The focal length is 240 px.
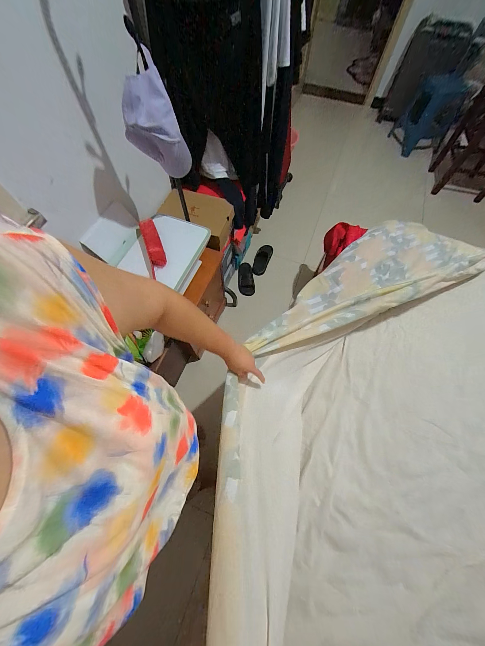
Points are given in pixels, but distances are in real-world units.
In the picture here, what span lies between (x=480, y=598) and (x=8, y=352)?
114.5cm

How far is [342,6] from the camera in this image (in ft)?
5.172

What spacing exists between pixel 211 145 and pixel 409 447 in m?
1.406

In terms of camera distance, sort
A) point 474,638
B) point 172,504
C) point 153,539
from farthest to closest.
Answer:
1. point 474,638
2. point 172,504
3. point 153,539

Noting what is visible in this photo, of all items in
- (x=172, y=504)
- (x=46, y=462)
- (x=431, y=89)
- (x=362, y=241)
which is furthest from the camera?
(x=431, y=89)

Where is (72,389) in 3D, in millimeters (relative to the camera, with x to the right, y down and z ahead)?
(-147, 57, 203)

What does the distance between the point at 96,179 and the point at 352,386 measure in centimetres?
118.6

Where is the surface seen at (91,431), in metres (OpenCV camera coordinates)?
(-0.138, 0.099, 0.215)

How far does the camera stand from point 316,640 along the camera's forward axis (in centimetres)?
59.6

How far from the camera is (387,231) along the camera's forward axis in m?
1.037

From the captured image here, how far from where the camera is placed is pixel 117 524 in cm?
23.5

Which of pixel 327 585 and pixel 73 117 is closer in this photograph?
pixel 327 585

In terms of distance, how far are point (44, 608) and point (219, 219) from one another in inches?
47.58

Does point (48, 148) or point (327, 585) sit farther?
point (48, 148)

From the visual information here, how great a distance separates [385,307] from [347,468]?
54.2 centimetres

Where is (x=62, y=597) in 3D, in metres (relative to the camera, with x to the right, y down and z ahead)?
(-0.145, 0.222, 0.190)

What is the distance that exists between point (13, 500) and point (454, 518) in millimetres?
1048

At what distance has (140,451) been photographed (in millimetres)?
252

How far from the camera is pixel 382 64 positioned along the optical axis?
6.084 ft

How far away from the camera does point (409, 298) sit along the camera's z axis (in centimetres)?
83.3

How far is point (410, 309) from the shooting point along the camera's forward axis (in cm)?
93.9

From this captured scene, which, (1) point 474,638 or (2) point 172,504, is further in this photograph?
(1) point 474,638

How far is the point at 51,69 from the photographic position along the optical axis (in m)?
0.615
